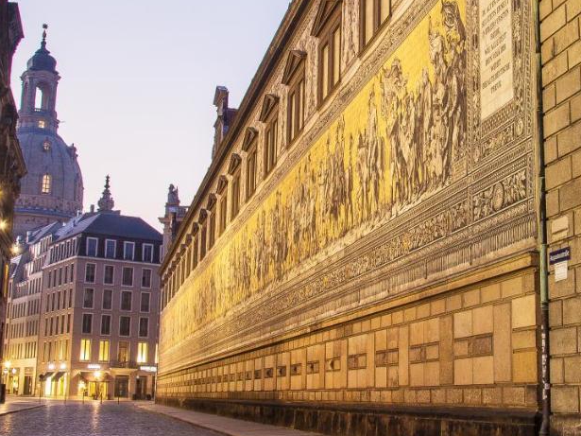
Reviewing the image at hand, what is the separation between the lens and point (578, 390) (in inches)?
442

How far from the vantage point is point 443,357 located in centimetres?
1581

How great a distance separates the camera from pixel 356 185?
21.8 metres

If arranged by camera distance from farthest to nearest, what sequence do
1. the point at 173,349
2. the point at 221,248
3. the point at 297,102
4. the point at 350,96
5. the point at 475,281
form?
1. the point at 173,349
2. the point at 221,248
3. the point at 297,102
4. the point at 350,96
5. the point at 475,281

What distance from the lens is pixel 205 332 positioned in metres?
50.3

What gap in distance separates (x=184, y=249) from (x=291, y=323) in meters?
37.8

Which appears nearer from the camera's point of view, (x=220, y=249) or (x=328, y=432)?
(x=328, y=432)

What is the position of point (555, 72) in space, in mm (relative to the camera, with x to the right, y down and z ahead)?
(3197, -1754, 12062)

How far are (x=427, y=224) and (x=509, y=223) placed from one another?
3552 millimetres

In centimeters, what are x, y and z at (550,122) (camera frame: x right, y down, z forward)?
(314, -115, 1211)

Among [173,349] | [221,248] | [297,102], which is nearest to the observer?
[297,102]

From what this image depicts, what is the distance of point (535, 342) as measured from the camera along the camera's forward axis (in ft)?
40.8

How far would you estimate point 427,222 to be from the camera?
16.9 m

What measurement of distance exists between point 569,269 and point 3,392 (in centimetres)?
6155

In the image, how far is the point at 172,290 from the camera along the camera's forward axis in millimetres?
73559

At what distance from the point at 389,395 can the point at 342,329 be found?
13.1 feet

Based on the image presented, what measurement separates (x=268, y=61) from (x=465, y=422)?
21973 mm

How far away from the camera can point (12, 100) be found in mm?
60173

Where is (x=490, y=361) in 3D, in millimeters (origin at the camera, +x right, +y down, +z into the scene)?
(2726, 1952, 13858)

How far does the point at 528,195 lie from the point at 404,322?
5.65 metres

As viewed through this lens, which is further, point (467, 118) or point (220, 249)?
point (220, 249)

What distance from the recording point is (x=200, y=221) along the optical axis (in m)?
56.3
